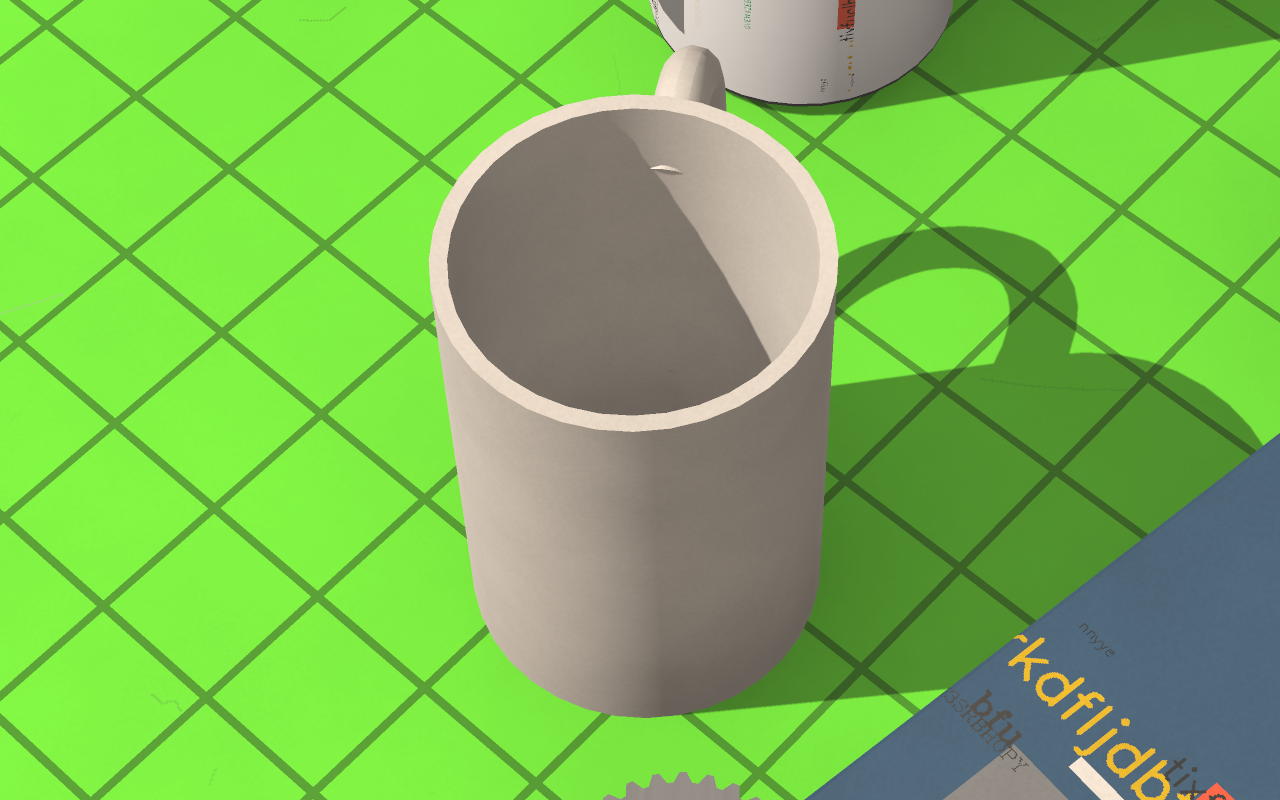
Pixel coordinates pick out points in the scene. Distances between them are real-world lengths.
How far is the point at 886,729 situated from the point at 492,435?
0.110 m

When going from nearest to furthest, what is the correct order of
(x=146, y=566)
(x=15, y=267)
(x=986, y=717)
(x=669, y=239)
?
(x=986, y=717)
(x=669, y=239)
(x=146, y=566)
(x=15, y=267)

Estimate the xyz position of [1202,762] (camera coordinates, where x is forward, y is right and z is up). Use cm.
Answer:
(45.1, 8.5, -5.5)

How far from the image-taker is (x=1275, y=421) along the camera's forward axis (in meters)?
0.588

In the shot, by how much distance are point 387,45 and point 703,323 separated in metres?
0.127

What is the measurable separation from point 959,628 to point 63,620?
0.171m

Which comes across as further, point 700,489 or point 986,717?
point 700,489

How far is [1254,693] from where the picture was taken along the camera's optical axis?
0.457 metres

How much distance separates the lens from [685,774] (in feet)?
1.721

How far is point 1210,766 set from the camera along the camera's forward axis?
451 millimetres

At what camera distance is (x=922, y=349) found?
1.966ft

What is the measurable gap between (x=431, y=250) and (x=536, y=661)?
9.8cm

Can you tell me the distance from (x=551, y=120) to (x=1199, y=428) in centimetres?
16.0

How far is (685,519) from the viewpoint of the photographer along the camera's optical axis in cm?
49.6

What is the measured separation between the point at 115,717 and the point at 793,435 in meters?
0.150

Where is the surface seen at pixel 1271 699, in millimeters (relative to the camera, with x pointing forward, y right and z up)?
(457, 97, -46)

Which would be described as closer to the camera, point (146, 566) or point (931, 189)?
point (146, 566)

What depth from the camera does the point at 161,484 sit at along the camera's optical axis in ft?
1.924

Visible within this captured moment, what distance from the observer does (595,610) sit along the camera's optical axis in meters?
0.523

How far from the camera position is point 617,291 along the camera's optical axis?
0.550 meters

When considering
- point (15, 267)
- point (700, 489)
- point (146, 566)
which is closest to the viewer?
point (700, 489)

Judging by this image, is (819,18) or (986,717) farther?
(819,18)

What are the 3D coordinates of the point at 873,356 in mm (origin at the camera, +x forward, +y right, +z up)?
(599, 47, 9)
